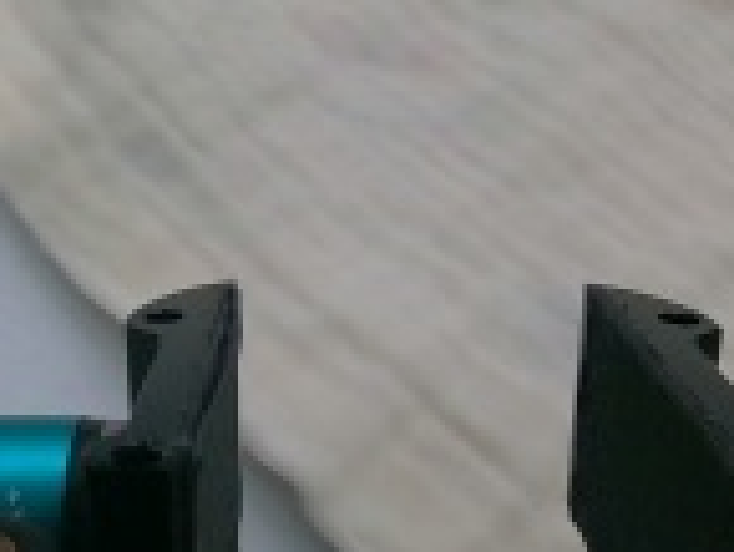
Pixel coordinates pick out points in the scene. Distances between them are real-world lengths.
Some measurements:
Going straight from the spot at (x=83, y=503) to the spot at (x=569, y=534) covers 10 cm.
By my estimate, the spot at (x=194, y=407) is 8 cm from the camera.
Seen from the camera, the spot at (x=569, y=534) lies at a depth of 16 cm.
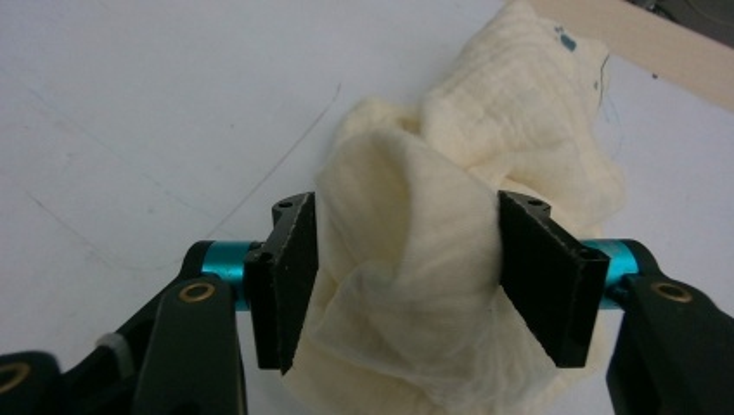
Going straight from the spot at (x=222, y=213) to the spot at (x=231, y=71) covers 8 cm.
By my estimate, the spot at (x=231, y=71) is 20 cm from the camera.
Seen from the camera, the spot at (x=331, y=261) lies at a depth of 13 cm.
